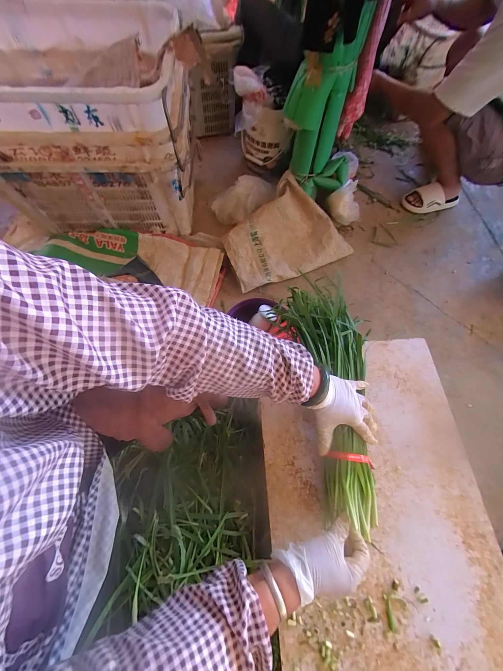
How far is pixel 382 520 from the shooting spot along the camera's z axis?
0.46m

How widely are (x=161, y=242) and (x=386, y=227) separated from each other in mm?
1066

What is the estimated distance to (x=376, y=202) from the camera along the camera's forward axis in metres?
1.30

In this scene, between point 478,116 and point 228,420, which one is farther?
point 478,116

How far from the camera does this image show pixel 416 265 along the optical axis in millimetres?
1127

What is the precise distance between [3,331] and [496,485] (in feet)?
3.90

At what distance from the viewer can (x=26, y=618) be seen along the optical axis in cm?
27.3

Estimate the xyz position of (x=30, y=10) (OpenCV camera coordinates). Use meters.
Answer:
(-0.592, -0.869, 0.671)

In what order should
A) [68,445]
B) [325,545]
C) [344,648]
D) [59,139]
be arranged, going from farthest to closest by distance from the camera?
[59,139] > [344,648] > [325,545] > [68,445]

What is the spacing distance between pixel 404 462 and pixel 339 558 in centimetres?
24.3

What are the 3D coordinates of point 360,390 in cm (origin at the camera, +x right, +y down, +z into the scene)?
(21.1, 10.6, 48.4)

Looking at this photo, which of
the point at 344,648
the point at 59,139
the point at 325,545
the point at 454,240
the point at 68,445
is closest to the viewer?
the point at 68,445

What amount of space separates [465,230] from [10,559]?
5.602 ft

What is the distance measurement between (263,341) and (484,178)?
1399mm

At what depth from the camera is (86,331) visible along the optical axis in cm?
21.6

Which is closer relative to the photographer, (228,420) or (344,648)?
(344,648)

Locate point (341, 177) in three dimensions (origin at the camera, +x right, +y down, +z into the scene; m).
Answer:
(0.396, -0.692, 1.102)

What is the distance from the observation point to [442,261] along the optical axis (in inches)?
44.97

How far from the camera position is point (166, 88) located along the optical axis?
544 mm

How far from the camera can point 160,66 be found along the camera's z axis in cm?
62.6

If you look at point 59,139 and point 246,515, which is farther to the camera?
point 59,139

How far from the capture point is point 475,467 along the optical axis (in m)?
0.80

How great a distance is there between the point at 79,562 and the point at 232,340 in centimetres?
38.3
